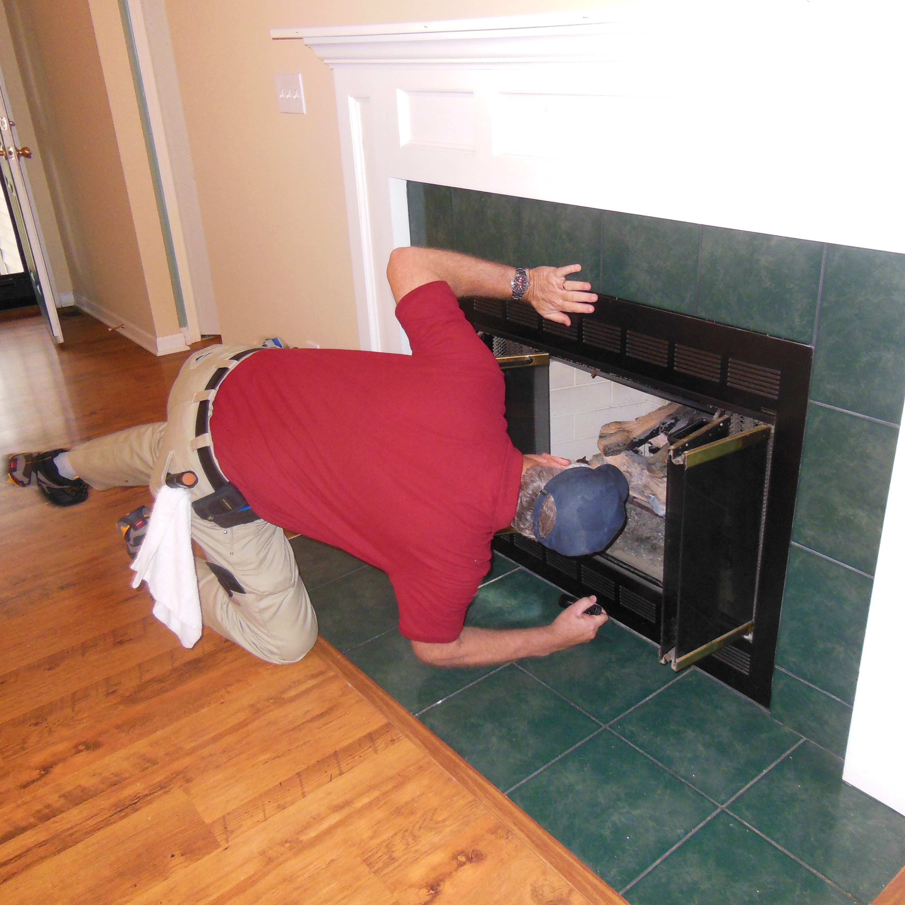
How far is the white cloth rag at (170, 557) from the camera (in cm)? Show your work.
Endpoints: (167, 485), (182, 644)
Physical span ≈ 36.9 cm
Span in pixels = sqrt((182 - 167)^2 + (644 - 485)^2) = 160 px
Focal length ≈ 870 px
Depth = focal length * physical span / span in pixels = 870 * 36.9 / 160 = 200.6 cm
